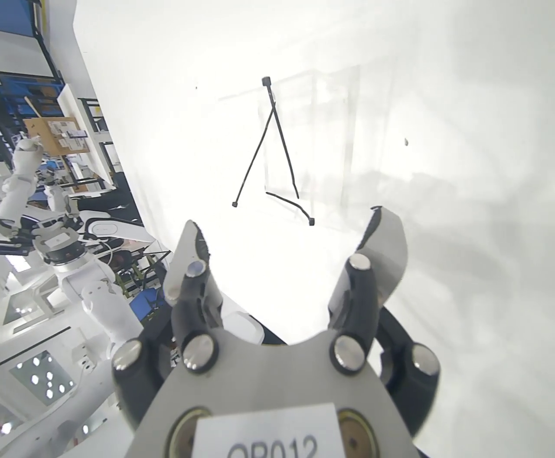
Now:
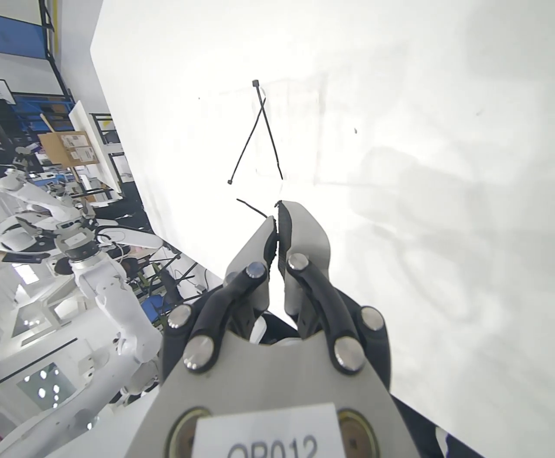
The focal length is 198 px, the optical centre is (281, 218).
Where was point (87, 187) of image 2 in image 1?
[79, 176]
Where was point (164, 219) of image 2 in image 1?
[156, 218]
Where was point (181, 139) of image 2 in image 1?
[174, 138]
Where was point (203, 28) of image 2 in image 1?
[201, 6]
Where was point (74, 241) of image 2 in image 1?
[56, 242]
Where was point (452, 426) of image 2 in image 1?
out of view
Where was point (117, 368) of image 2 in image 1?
[106, 374]
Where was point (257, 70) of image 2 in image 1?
[270, 62]
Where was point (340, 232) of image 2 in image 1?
hidden
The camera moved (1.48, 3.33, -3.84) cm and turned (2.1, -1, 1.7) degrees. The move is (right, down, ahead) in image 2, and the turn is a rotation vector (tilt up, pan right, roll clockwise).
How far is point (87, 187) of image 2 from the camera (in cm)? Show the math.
Match in image 1: (79, 176)
Lens distortion: too large to triangulate
Depth by eye ≈ 221.1 cm
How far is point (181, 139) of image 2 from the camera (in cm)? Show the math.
Match in image 1: (174, 138)
Lens distortion: small
Without the rotation = (174, 138) rotated by (-2.1, 1, -1.7) degrees = (178, 150)
Shift in y = 150 − 139 = 11 px
Pixels from centre = 150 − 218 = -68 px
Depth = (focal length × move down − pixels from centre × move ahead) ÷ shift = (198 × 3.33 − (-68) × (-3.84)) ÷ 11 = (659.34 − 261.12) ÷ 11 = 398.22 ÷ 11 = 36.2 cm
